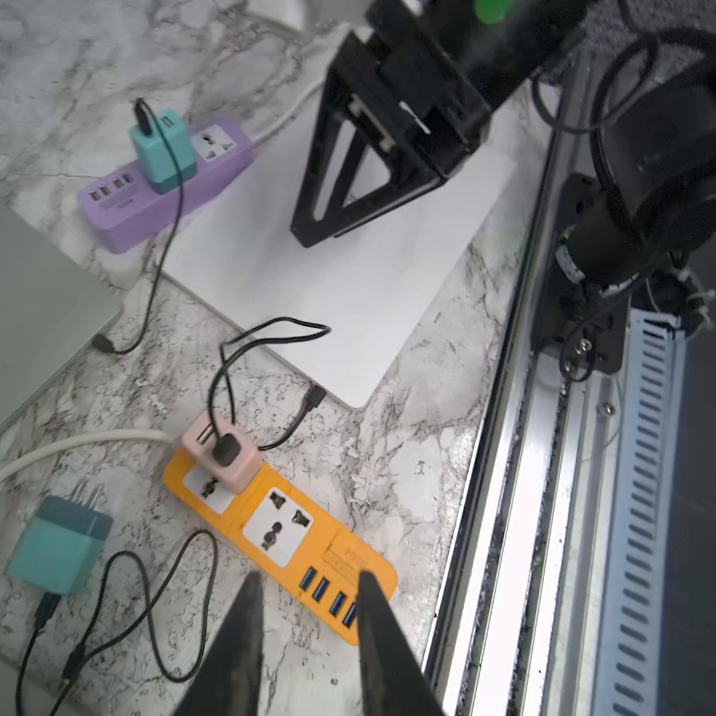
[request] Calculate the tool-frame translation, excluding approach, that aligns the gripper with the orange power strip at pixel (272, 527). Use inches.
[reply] 0.7 inches to the left and 4.1 inches down.
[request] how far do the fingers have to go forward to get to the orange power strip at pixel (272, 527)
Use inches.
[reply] 4.5 inches.
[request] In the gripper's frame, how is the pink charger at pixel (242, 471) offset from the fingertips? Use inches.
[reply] 1.2 inches to the left, 2.4 inches down and 4.3 inches forward.
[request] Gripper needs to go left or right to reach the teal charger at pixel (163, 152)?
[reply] Left.
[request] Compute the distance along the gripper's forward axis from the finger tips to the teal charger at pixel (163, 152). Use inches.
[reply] 11.5 inches.
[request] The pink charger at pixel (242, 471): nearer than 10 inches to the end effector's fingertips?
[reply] Yes.
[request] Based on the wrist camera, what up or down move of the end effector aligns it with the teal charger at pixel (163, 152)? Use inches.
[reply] 3.4 inches up.
